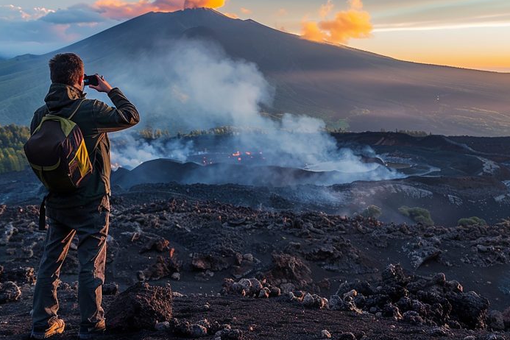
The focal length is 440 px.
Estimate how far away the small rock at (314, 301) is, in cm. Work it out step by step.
Edges: (302, 300), (327, 304)
Real span ~ 29.7 cm
Span in pixels = sqrt((327 - 302)**2 + (304 - 300)**2) = 25 px
Distance = focal length * real span / span in pixels = 440 * 29.7 / 25 = 522.7 cm
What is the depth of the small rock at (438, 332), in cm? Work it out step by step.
Edges: (427, 332), (450, 332)
Real span ~ 22.1 cm
Span in pixels = 450 - 427 = 23 px
Distance = focal length * real span / span in pixels = 440 * 22.1 / 23 = 422.8 cm
